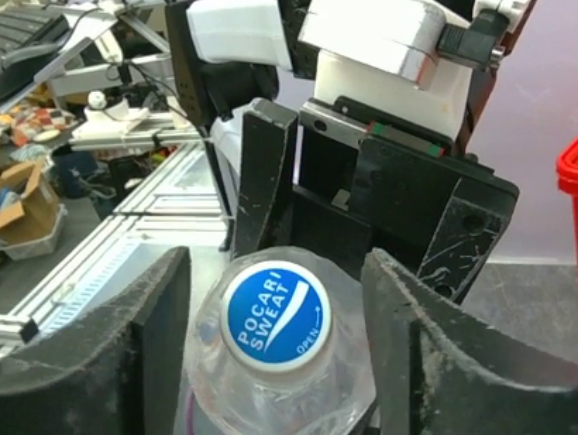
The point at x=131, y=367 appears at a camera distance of 7.9 cm.
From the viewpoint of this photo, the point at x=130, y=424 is 7.5 cm away.
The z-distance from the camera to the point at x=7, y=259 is 260.9 cm.
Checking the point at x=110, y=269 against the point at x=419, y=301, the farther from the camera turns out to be the point at x=110, y=269.
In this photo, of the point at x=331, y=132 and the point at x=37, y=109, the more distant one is the point at x=37, y=109.
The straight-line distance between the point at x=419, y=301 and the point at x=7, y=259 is 285.6 cm.
